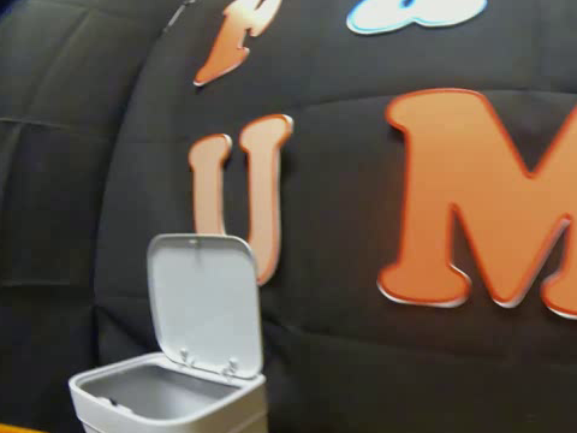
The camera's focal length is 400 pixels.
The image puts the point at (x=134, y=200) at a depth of 89.2 centimetres.
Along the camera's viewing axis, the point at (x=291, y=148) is 58.5 centimetres out.
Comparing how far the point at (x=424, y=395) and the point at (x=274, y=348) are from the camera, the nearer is the point at (x=424, y=395).
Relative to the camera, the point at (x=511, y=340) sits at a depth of 36.3 centimetres.
